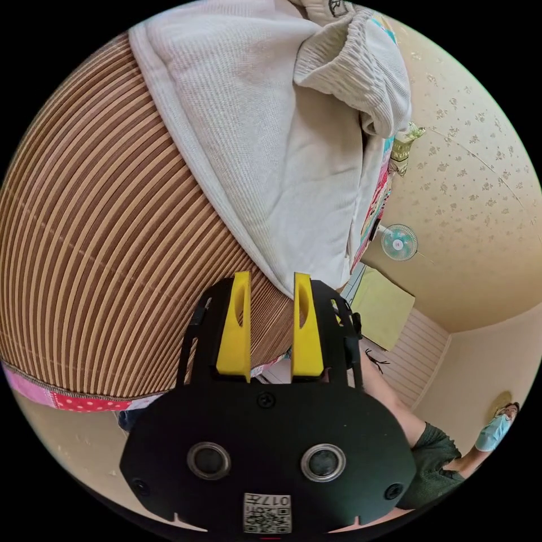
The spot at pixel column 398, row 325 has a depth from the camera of 195.0 cm.
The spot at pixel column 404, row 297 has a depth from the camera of 198.7 cm.
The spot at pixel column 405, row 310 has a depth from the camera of 195.6 cm.
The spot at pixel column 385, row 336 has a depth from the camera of 198.3 cm.
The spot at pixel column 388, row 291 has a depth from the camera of 207.6 cm.
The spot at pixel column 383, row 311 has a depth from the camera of 205.7 cm.
